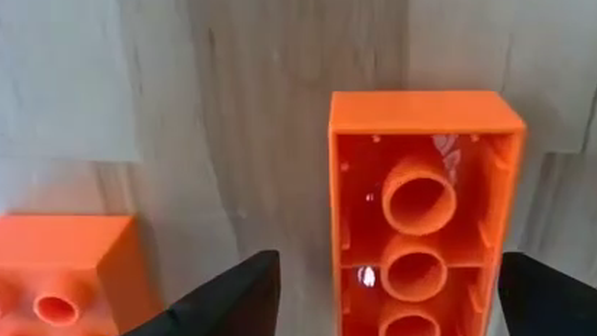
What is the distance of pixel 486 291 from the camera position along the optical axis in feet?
0.280

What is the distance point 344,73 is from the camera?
0.310ft

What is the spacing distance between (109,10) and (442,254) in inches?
3.03

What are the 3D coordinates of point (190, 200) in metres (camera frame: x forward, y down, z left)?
(0.110, 0.008, 0.024)

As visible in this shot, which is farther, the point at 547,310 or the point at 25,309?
the point at 25,309

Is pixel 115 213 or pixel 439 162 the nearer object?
pixel 439 162

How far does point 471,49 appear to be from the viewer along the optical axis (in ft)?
0.294

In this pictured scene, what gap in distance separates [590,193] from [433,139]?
0.045m

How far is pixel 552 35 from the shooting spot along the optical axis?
0.285 feet

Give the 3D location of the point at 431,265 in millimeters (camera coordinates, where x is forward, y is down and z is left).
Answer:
(88, 19, -26)

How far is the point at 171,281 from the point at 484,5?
9.6 cm

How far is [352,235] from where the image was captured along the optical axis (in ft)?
0.297

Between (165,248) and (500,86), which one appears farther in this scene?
(165,248)

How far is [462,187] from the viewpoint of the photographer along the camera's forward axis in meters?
0.090

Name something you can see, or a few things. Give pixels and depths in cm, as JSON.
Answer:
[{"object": "orange block", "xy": [423, 262], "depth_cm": 8.9}]

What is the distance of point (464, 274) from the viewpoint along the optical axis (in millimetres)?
95

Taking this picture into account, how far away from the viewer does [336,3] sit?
89 millimetres

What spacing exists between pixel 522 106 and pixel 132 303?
3.82 inches
